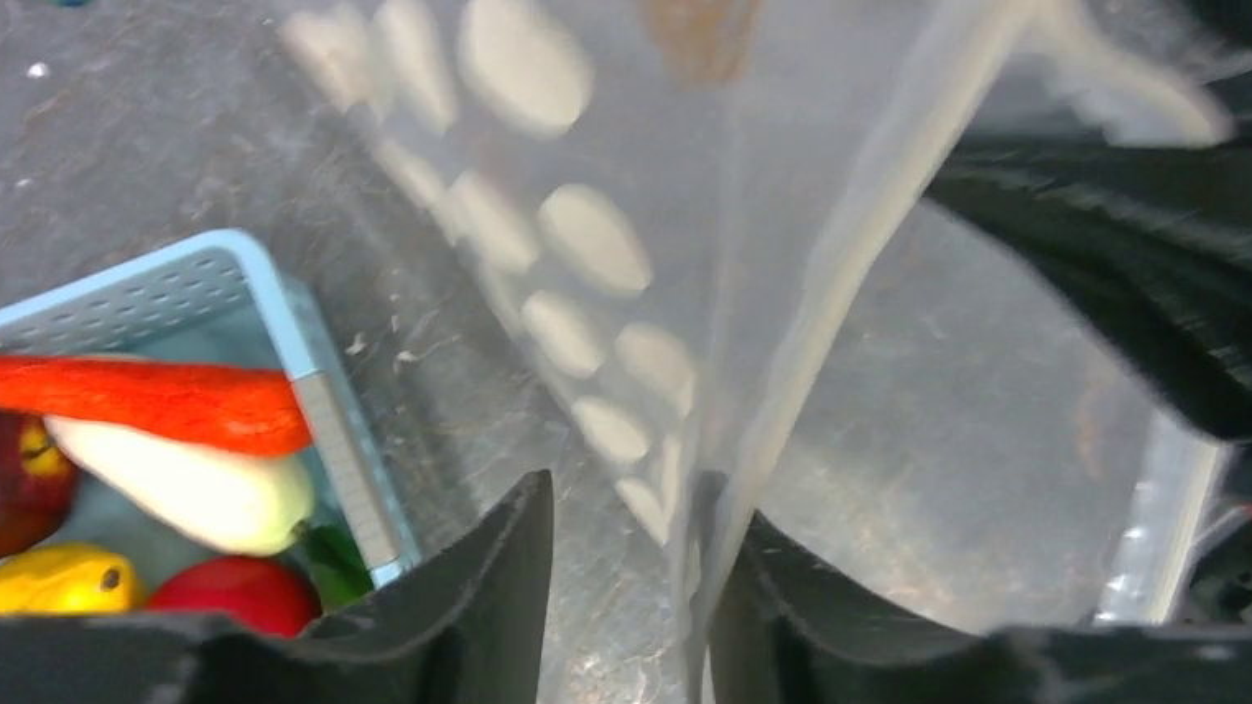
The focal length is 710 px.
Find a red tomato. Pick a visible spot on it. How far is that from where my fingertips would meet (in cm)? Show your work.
Where the fingertips would meet: at (625, 485), depth ≈ 14.9 cm
Red tomato: at (247, 588), depth ≈ 30.2 cm
Ahead = object depth - fingertip depth = 30.2 - 14.9 = 15.3 cm
Right of the fingertips ≈ -16.4 cm
Down from the fingertips ≈ 6.3 cm
Straight-line distance = √(ahead² + right² + down²) = √(15.3² + (-16.4)² + 6.3²) = 23.3 cm
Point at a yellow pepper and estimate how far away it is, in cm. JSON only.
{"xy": [63, 579], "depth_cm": 28.7}
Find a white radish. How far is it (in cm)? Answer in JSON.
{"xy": [229, 497], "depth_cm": 30.2}
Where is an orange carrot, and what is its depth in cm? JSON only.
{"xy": [224, 407], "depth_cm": 28.4}
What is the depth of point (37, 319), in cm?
27.2
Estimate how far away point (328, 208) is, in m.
0.352
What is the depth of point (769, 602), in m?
0.081
